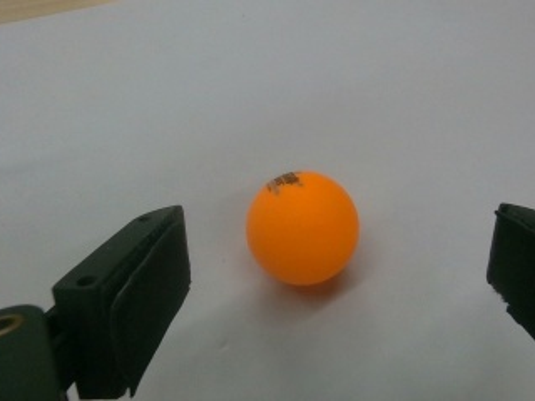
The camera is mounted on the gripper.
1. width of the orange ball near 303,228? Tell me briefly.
The orange ball near 303,228: about 38mm.
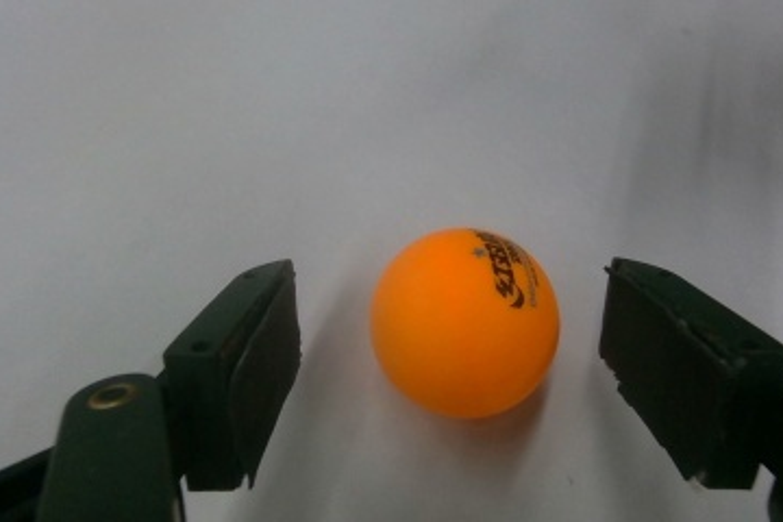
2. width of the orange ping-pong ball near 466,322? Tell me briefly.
The orange ping-pong ball near 466,322: about 36mm.
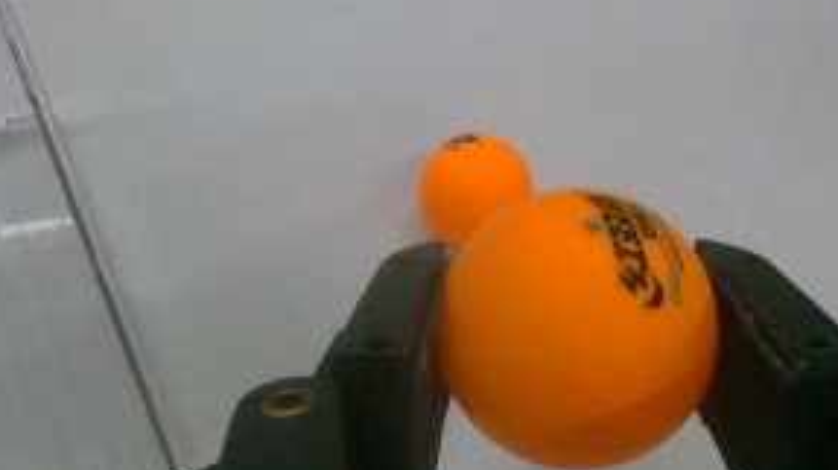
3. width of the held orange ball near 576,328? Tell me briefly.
The held orange ball near 576,328: about 34mm.
